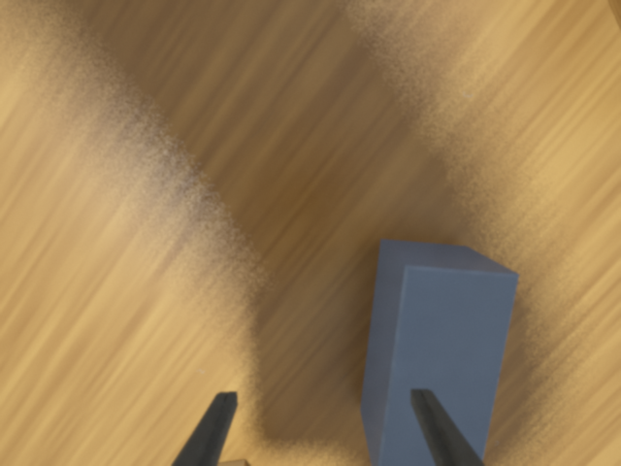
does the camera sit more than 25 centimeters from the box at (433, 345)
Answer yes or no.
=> no
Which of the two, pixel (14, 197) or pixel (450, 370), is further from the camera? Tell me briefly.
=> Ranking pixel (14, 197) and pixel (450, 370) by depth, the farther comes out as pixel (14, 197).
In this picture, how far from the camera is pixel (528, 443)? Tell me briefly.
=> The distance from the camera to pixel (528, 443) is 15.7 centimeters.
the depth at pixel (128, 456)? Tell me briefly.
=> The range from the camera to pixel (128, 456) is 15.7 centimeters.
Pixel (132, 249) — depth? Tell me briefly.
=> The estimated depth of pixel (132, 249) from the camera is 14.1 centimeters.
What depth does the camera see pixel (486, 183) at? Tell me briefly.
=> In this image, the depth of pixel (486, 183) is roughly 13.6 centimeters.
